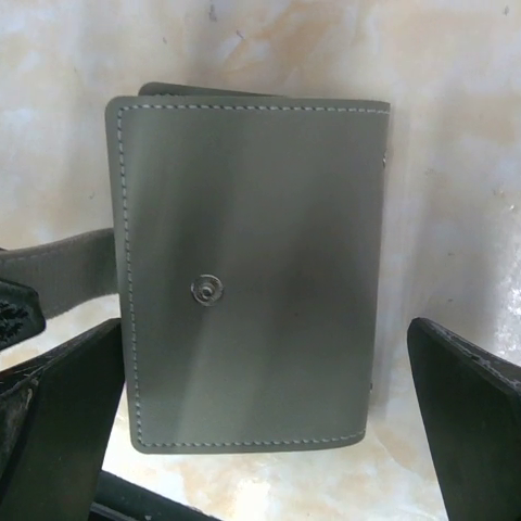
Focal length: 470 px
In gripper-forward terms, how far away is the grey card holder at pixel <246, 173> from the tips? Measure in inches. 0.7in.
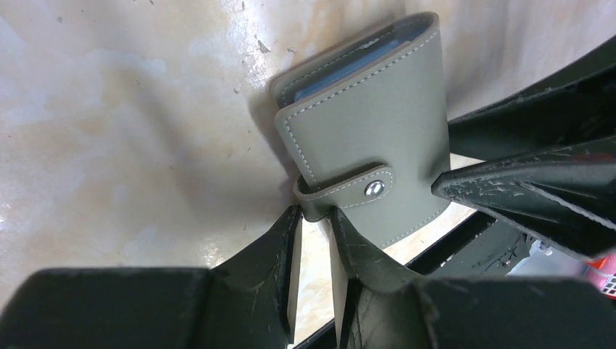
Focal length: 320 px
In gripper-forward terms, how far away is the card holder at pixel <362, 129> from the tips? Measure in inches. 0.5in.
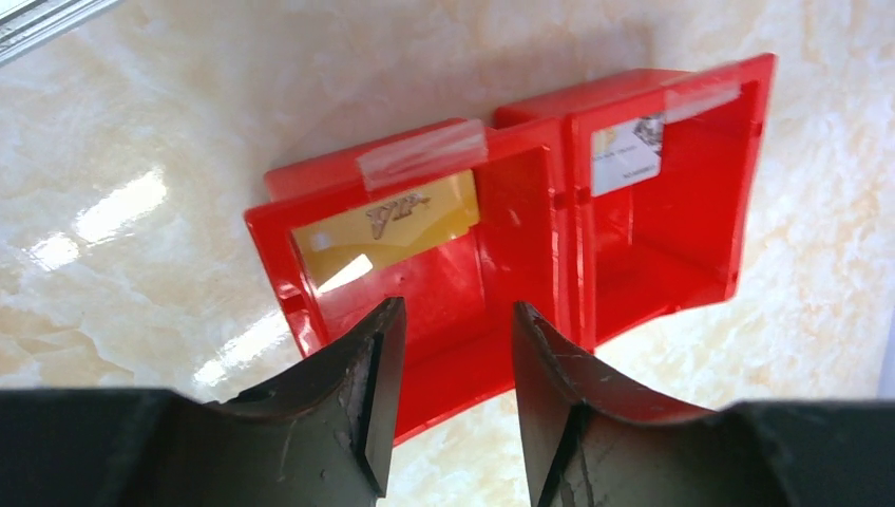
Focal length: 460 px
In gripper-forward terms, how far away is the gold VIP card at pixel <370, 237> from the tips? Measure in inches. 2.8in.
